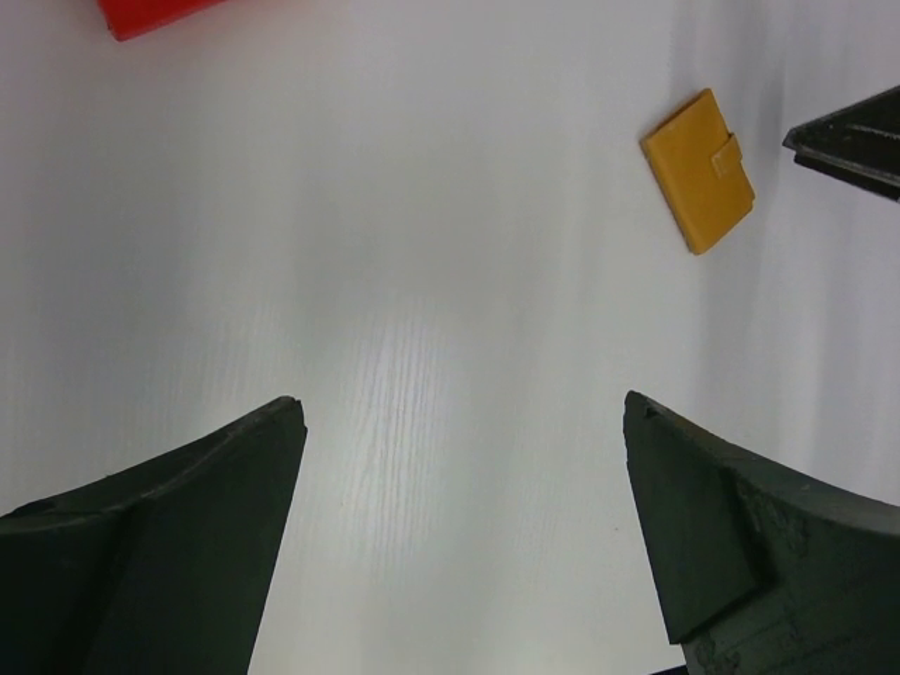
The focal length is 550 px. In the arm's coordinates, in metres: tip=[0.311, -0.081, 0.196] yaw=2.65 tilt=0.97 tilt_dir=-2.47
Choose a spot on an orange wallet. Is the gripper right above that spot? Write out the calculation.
Orange wallet: at (692, 151)
Where the gripper would land: (304, 371)
Error right in the image ≈ 0.291 m
Error up in the image ≈ 0.160 m
Image right, in the arm's axes = (cos(yaw), sin(yaw)) = (cos(2.65), sin(2.65)) = (-0.882, 0.472)
Image up, in the arm's axes = (-sin(yaw), cos(yaw)) = (-0.472, -0.882)
Move = error right × image right + error up × image up = 0.291 × (-0.882, 0.472) + 0.160 × (-0.472, -0.882) = (-0.332, -0.004) m
New position = tip + move = (0.311, -0.081) + (-0.332, -0.004) = (-0.021, -0.085) m
Length of the move = √((-0.332)² + (-0.004)²) = 0.332 m
Lined up (within 0.02 m)? 0.332 ≥ 0.02, so no
